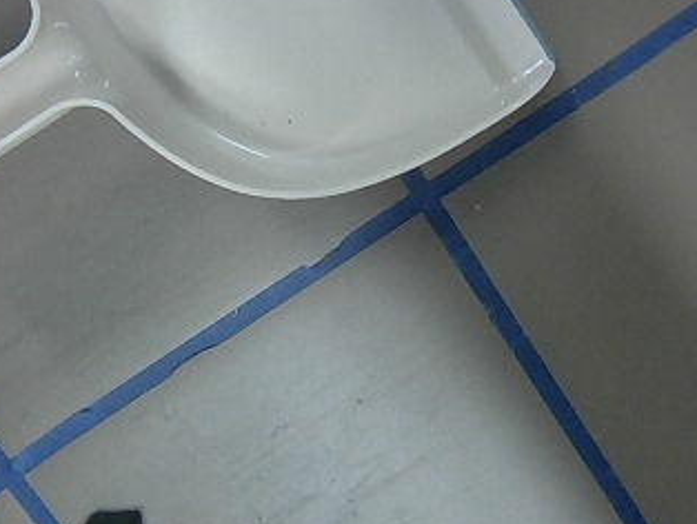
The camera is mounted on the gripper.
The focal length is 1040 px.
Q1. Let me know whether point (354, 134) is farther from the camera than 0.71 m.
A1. nope

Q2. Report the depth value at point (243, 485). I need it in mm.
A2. 490 mm

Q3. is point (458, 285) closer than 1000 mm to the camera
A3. yep

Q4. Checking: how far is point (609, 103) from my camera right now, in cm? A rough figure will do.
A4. 46 cm

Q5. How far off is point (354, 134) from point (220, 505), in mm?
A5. 186 mm

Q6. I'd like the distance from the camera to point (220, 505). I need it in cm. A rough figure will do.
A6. 49 cm

